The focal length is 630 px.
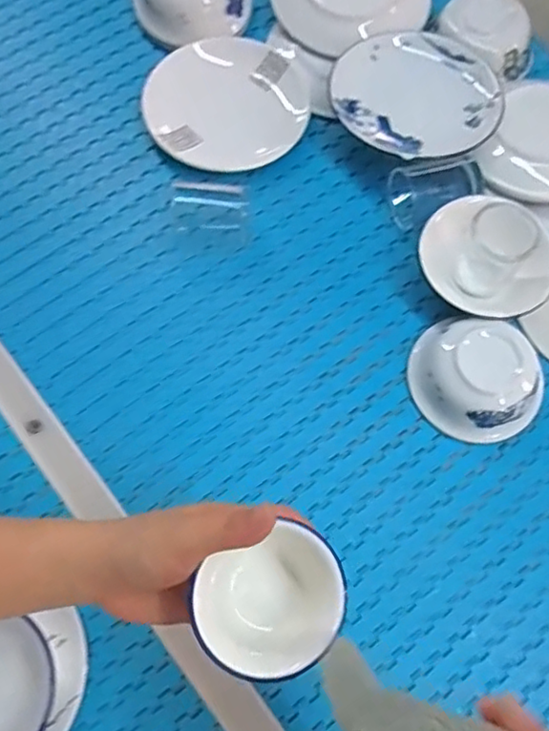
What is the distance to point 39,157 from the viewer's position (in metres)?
0.603

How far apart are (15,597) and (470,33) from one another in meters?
0.633

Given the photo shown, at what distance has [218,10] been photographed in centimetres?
63.1

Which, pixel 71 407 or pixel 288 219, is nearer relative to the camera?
pixel 71 407

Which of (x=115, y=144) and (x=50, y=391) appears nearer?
(x=50, y=391)

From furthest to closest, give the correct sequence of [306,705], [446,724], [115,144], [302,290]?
[115,144]
[302,290]
[306,705]
[446,724]

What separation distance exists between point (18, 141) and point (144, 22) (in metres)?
0.179

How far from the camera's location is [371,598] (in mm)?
457

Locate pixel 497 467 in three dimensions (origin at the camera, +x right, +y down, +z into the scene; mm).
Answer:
(178, 81, 497)

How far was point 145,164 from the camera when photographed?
23.71 inches

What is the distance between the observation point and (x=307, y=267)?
22.12 inches

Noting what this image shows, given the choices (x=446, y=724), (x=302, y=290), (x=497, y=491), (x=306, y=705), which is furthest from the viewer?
(x=302, y=290)

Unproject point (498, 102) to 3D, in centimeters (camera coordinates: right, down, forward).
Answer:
(20.3, -23.8, 58.0)

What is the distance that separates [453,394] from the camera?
1.604ft

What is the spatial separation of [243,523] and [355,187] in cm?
39.6

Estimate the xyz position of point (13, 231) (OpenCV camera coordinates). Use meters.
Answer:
(-0.232, -0.119, 0.572)

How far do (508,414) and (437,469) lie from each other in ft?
0.227

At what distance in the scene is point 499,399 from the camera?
482 mm

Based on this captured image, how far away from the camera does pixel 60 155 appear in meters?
0.606

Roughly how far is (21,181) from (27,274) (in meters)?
0.098

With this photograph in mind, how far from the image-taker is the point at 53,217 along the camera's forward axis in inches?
22.79

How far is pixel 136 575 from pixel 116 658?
16.5 cm

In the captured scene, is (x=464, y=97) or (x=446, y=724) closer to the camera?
(x=446, y=724)
